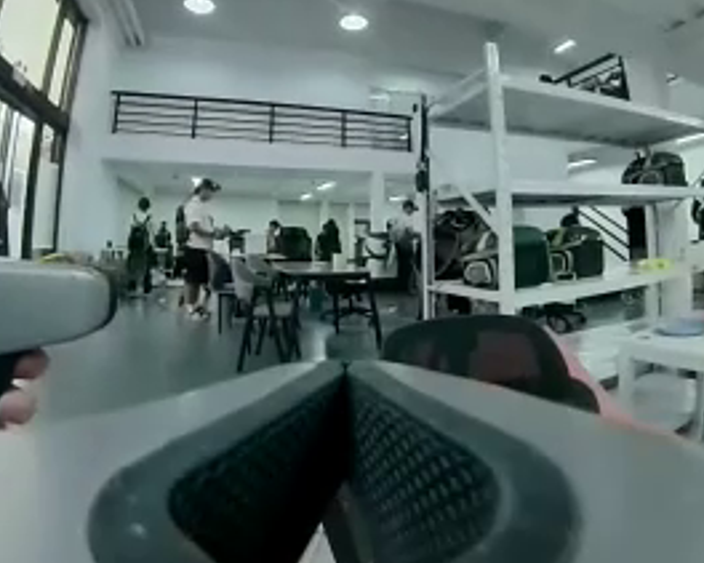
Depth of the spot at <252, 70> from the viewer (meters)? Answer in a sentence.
The range from the camera to the spot at <252, 70> is 6.75 meters.

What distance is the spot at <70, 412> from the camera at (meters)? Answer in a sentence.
The image puts the spot at <70, 412> at a depth of 2.13 meters.

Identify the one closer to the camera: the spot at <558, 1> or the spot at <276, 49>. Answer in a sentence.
Depth-wise, of the spot at <558, 1> and the spot at <276, 49>, the nearer is the spot at <558, 1>.

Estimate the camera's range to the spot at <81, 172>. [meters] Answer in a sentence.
The spot at <81, 172> has a depth from the camera of 5.74 meters.

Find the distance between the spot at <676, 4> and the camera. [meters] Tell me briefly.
The spot at <676, 4> is at a depth of 2.05 meters.

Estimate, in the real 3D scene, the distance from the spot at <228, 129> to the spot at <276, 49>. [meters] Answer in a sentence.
The Euclidean distance from the spot at <228, 129> to the spot at <276, 49> measures 1.89 meters.

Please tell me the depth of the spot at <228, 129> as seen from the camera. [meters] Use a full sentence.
The camera's distance to the spot at <228, 129> comes out to 6.75 meters.

